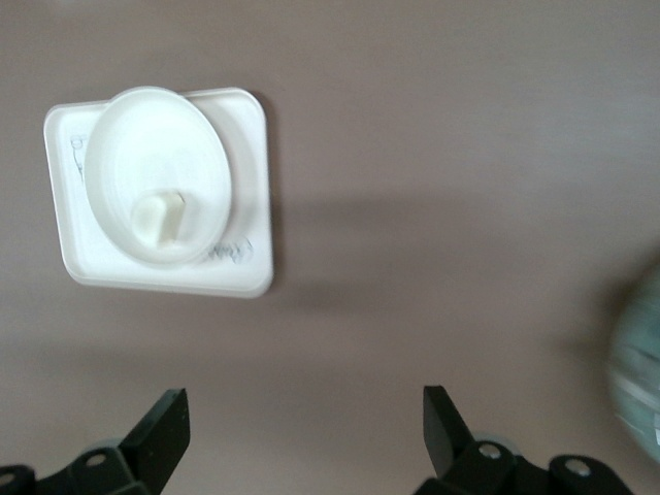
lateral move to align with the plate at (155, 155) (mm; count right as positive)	-192
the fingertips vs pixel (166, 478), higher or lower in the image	higher
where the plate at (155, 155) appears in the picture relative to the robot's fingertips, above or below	above
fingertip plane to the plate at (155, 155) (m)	0.317
